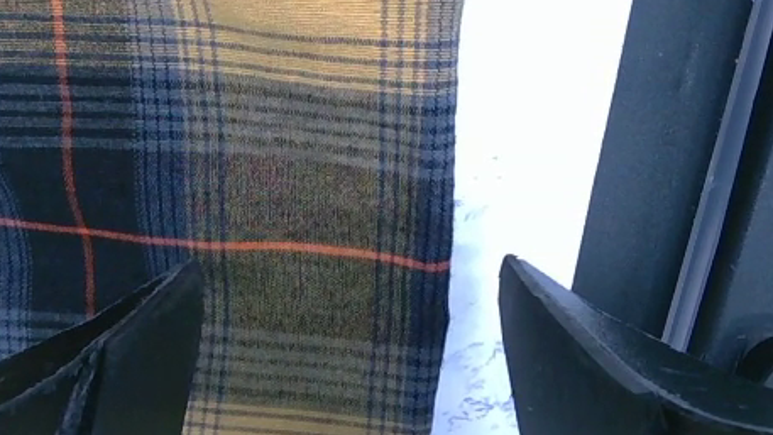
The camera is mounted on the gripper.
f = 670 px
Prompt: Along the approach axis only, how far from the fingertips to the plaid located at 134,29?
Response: The plaid located at 134,29 is 3.2 cm ahead.

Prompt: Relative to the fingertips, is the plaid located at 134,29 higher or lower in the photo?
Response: In the photo, the plaid located at 134,29 appears higher than the fingertips.

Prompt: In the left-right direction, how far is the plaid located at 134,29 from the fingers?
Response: Roughly 4.4 cm to the left for the plaid located at 134,29.

